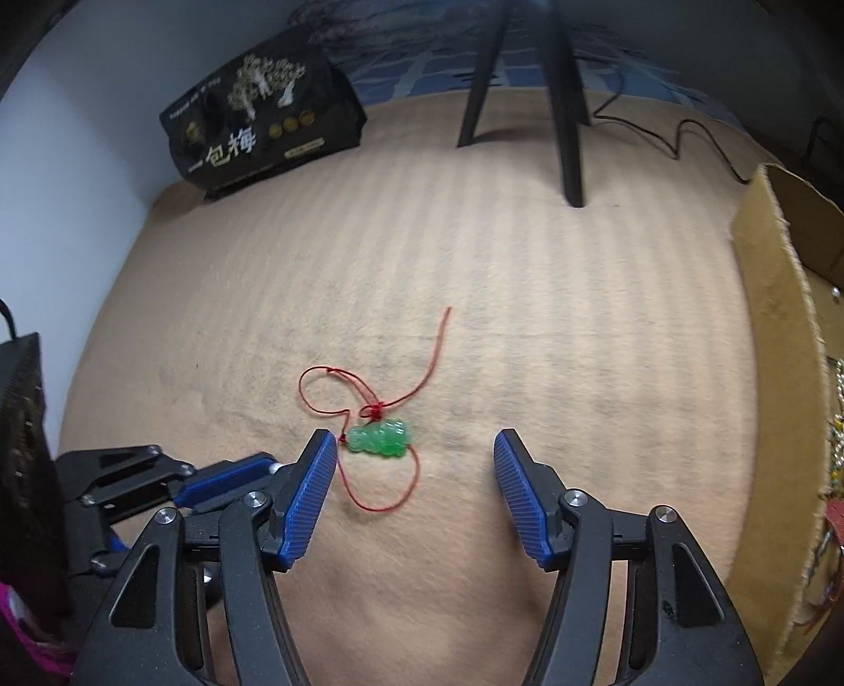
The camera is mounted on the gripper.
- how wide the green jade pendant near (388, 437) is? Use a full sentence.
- The span of the green jade pendant near (388, 437) from edge to edge is 1.5 centimeters.
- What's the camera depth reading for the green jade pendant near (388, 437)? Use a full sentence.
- The camera is separated from the green jade pendant near (388, 437) by 14.4 centimeters.
